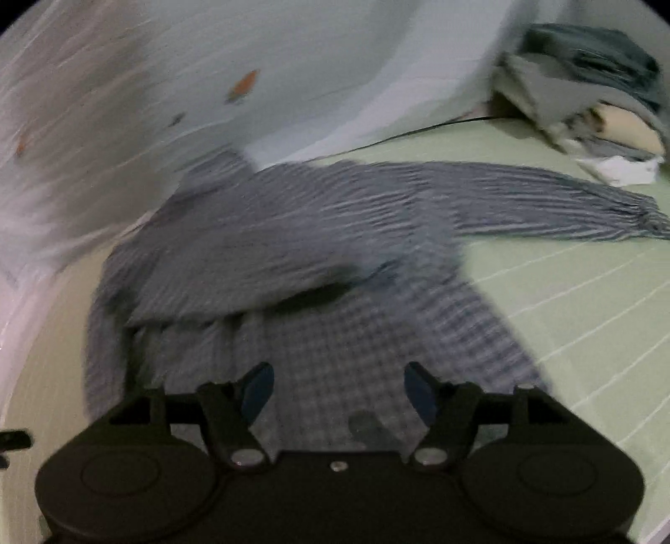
Given the spot at x=529, y=337 and the spot at x=312, y=280, the farther one from the lens is the spot at x=312, y=280.
In this image, the depth of the spot at x=454, y=233 is roughly 29.6 cm.
Looking through the camera, the spot at x=248, y=347 is about 25.1 cm away.
The distance between the lens and the spot at x=129, y=325 is 27.7 cm.
Relative to the camera, the spot at x=190, y=307 is deeper than the spot at x=403, y=415 by 7.9 cm.
The 3D distance between the spot at x=190, y=307 and the spot at x=312, y=280 comes to 12.2 cm.
